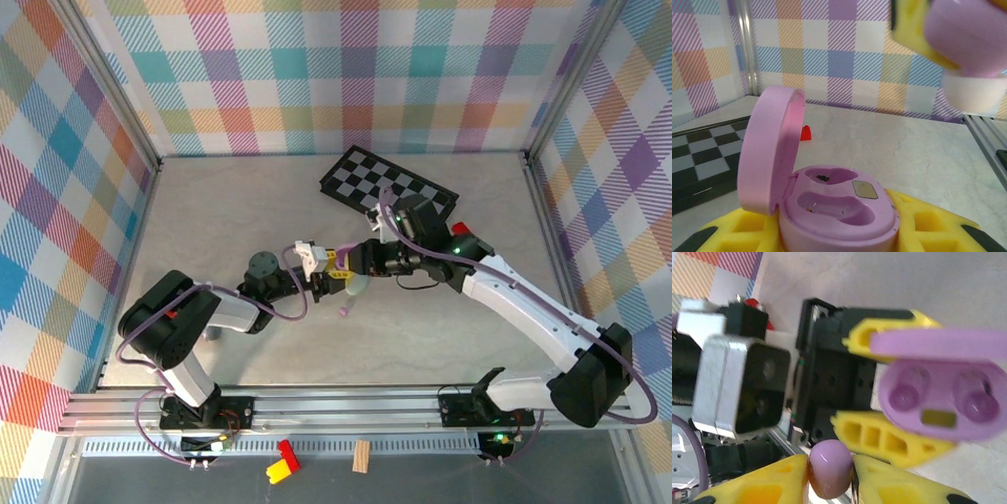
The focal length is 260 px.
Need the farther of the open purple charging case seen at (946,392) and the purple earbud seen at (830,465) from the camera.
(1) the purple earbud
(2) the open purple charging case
2
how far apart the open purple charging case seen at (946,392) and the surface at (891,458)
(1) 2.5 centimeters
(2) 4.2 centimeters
2
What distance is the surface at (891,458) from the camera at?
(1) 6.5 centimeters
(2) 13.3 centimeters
2
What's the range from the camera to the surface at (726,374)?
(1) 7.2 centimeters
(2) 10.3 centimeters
2
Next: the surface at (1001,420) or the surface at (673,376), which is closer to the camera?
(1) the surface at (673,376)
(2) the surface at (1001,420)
2
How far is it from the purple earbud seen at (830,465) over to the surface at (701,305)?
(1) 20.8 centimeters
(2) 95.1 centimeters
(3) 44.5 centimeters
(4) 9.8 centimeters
4
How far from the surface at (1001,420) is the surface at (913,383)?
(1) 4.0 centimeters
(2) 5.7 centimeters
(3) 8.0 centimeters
1
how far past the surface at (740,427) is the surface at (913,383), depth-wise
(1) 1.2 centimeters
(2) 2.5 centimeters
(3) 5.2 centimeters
2
